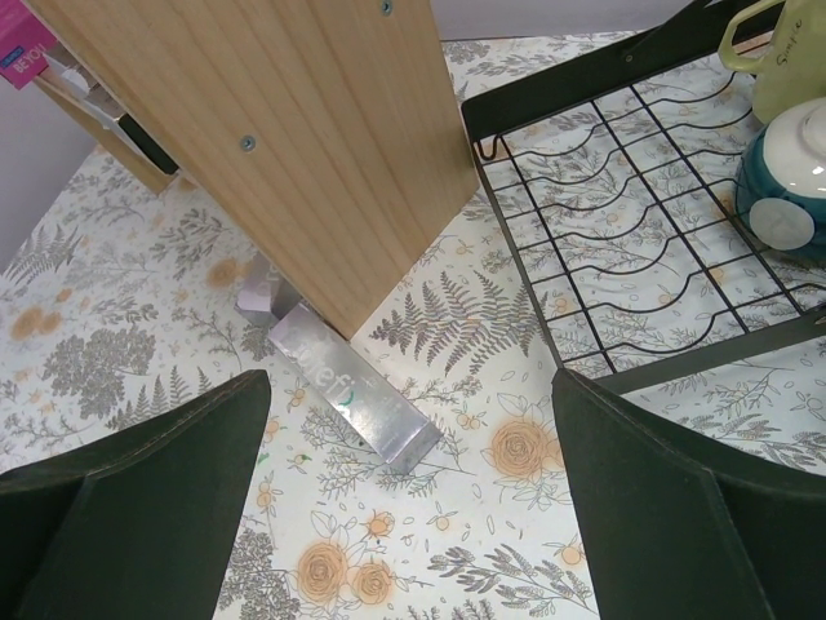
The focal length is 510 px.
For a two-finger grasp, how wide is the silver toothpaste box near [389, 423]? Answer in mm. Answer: 41 mm
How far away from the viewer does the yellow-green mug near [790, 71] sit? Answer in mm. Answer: 365 mm
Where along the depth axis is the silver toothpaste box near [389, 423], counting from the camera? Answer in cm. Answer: 37.0 cm
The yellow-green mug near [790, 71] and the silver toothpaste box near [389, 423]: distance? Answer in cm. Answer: 38.8 cm
